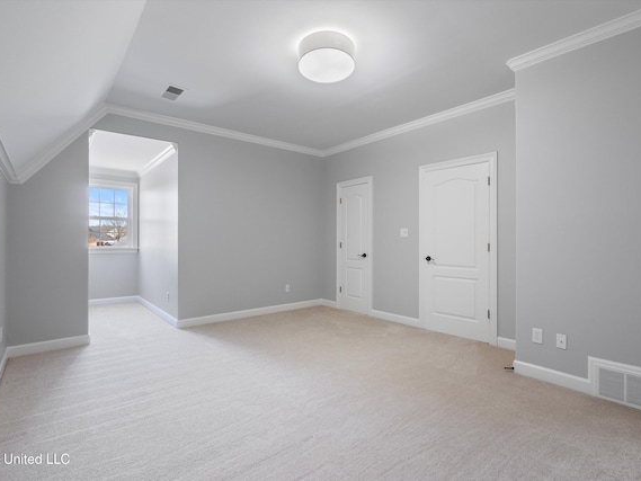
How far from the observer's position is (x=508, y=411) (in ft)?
7.64

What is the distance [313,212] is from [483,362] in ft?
12.0

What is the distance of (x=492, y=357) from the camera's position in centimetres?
343

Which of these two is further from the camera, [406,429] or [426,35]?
[426,35]

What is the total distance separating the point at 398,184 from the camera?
16.1 ft

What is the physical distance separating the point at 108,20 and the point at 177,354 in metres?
2.93

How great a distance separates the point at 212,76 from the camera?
3.35m

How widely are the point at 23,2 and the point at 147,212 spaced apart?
5.36 metres

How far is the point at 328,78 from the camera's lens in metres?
2.93

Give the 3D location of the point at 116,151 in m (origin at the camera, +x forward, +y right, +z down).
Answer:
(5.45, -3.13, -1.37)

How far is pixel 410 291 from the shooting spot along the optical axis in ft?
15.5

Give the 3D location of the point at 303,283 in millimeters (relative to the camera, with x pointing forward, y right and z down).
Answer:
(5957, -284, 734)

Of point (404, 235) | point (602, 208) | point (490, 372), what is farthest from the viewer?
point (404, 235)

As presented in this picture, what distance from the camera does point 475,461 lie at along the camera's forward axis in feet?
5.94

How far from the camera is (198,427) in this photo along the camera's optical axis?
2213 mm

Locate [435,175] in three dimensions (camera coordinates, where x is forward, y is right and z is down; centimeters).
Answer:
(442, 148, -84)

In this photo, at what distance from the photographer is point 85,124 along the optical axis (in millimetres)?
3916

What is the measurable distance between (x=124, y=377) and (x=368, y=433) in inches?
85.9

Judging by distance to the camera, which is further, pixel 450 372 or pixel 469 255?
pixel 469 255

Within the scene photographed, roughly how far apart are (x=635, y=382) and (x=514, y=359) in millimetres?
958

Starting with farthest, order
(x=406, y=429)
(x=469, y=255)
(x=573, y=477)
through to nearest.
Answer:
1. (x=469, y=255)
2. (x=406, y=429)
3. (x=573, y=477)

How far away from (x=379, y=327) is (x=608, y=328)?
8.44ft

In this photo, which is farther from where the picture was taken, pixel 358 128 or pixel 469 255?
pixel 358 128
